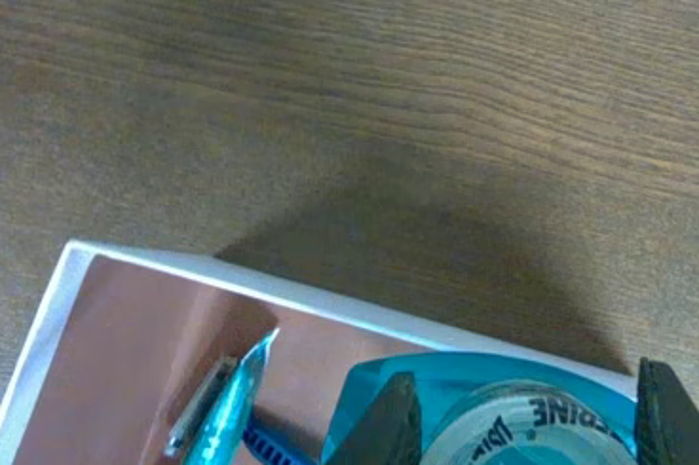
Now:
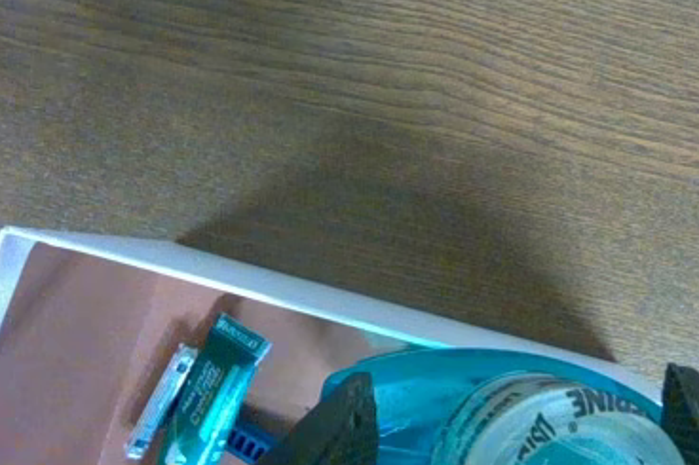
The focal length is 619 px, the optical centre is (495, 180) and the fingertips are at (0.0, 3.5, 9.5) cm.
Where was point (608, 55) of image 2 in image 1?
[622, 79]
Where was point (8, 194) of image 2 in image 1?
[60, 212]
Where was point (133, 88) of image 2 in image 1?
[176, 112]
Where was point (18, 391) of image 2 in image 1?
[75, 395]
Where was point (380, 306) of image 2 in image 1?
[405, 316]
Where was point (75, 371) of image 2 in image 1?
[125, 375]
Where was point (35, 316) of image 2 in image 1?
[92, 323]
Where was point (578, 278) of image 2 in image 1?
[594, 292]
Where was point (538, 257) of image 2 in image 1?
[556, 272]
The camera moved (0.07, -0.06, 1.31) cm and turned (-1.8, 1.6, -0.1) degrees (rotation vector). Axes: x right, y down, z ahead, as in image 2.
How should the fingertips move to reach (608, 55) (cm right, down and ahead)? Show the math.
Same point in image 1: (622, 79)
Lens distortion: small
Without the rotation = (622, 79) rotated by (1.8, -1.6, 0.1) degrees = (605, 60)
Parallax in y = 60 − 55 = 5 px, too small to triangulate
Estimated depth ≈ 27.4 cm
Right of the camera = (x − centre x) × depth ÷ focal length = (608 − 495) × 27.4 ÷ 619 = 5.0 cm
Down from the camera = (y − centre y) × depth ÷ focal length = (55 − 180) × 27.4 ÷ 619 = -5.5 cm
Offset = (right, down, depth) − fingertips = (5.0, -5.5, 27.4) − (0.0, 3.5, 9.5) = (5.0, -9.0, 17.9) cm
Would closing now pinch that exact spot? no
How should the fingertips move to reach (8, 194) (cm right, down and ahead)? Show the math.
Same point in image 1: (60, 212)
Lens distortion: small
Without the rotation = (60, 212) rotated by (1.8, -1.6, 0.1) degrees = (34, 192)
Parallax in x = 34 − 8 = 26 px
Pixels from centre = 34 − 495 = -461 px
Depth = (focal length × move right − pixels from centre × move ahead) ÷ parallax = (619 × 0.07 − (-461) × 1.31) ÷ 26 = (43.33 − (-603.91)) ÷ 26 = 647.24 ÷ 26 = 24.9 cm
Right of the camera ≈ -19.9 cm
Down from the camera ≈ 0.6 cm
Offset = (right, down, depth) − fingertips = (-19.9, 0.6, 24.9) − (0.0, 3.5, 9.5) = (-19.9, -2.9, 15.4) cm
Would closing now pinch that exact spot? no
